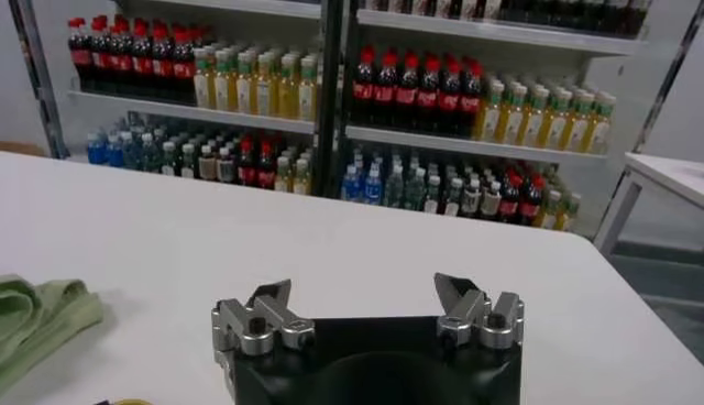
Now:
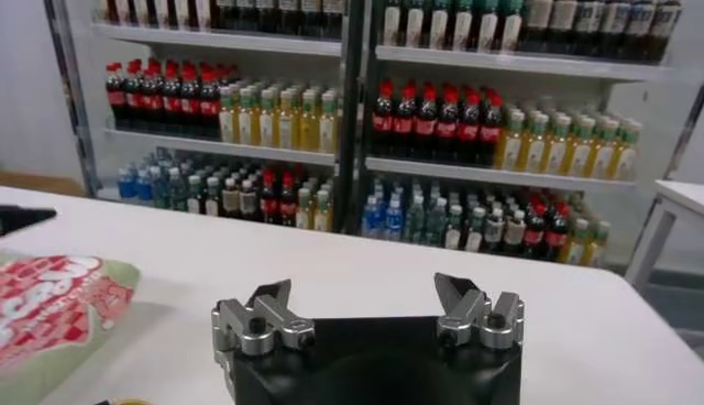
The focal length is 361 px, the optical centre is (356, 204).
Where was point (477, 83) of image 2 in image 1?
[459, 52]
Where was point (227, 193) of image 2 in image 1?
[203, 160]
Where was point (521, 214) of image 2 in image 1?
[498, 185]
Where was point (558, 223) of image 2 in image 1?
[532, 195]
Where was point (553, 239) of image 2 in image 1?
[527, 210]
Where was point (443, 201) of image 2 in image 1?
[422, 172]
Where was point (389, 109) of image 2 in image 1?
[370, 77]
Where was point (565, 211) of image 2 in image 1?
[540, 183]
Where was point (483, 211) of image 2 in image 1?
[461, 182]
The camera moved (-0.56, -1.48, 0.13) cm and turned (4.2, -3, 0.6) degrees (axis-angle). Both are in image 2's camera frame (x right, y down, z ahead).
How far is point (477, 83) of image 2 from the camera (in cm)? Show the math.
Match in image 1: (459, 52)
Lens distortion: small
Corrected for the turn = (459, 52) rotated by (-4.2, 3, -0.6) degrees = (475, 79)
Disparity in y = 79 − 83 = -4 px, too small to triangulate
Estimated depth ≈ 140.4 cm
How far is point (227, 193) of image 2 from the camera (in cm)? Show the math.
Match in image 1: (203, 160)
Lens distortion: small
Corrected for the turn = (203, 160) rotated by (-4.2, 3, -0.6) degrees = (225, 189)
Disparity in y = 189 − 193 = -4 px, too small to triangulate
Estimated depth ≈ 135.7 cm
